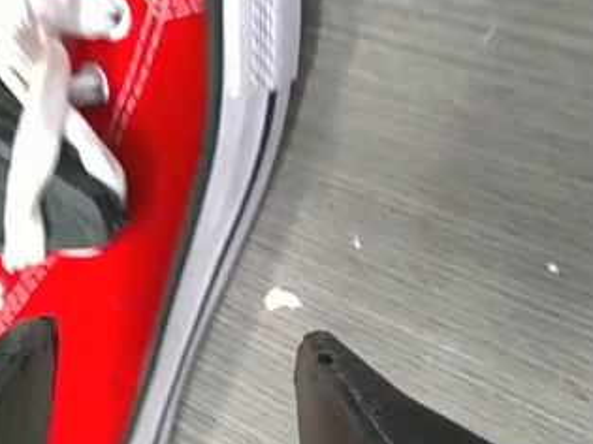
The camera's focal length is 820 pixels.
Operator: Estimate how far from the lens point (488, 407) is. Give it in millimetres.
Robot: Approximately 195 mm.
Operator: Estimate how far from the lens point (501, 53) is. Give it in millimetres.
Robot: Approximately 180 mm.
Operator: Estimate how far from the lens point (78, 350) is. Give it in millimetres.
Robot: Approximately 195 mm.
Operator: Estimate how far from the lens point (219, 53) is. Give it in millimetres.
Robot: Approximately 176 mm.
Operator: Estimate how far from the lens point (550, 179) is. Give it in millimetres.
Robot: Approximately 180 mm.
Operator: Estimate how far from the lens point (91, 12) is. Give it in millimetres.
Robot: Approximately 174 mm.
